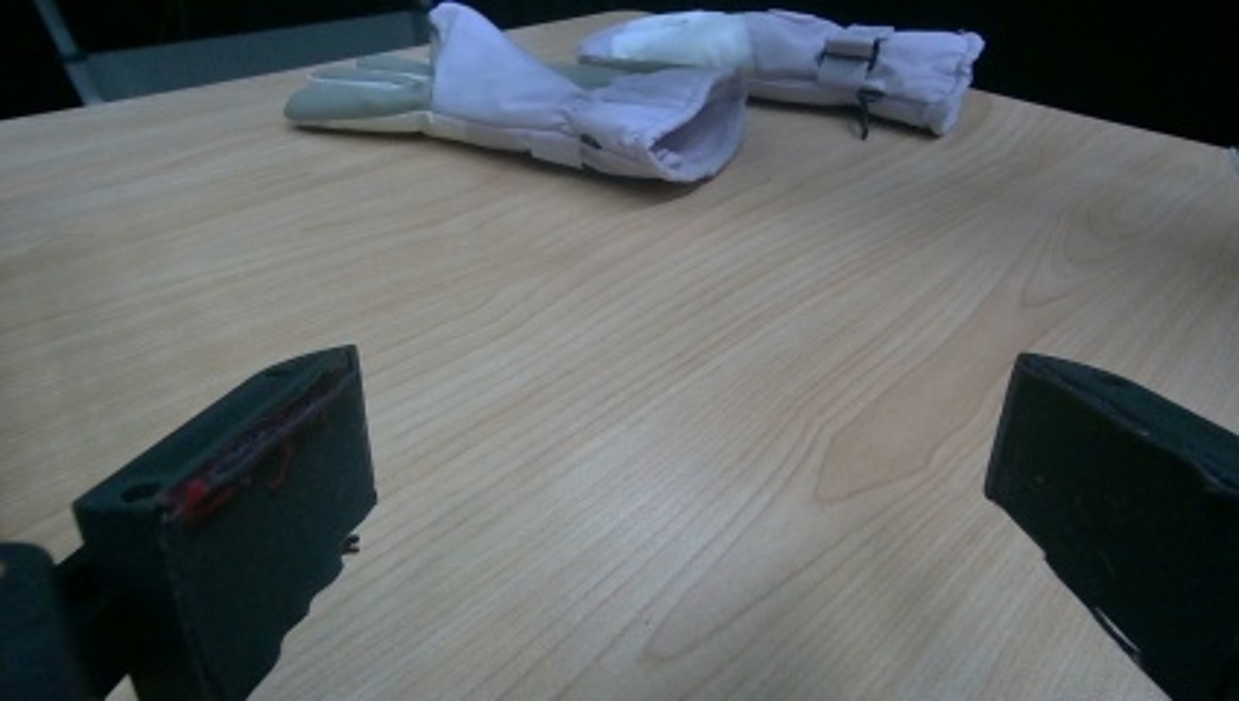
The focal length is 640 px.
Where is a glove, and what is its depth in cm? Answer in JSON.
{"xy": [881, 68], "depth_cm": 35.4}
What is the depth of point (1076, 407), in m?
0.075
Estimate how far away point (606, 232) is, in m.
0.267
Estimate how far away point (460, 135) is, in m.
0.323
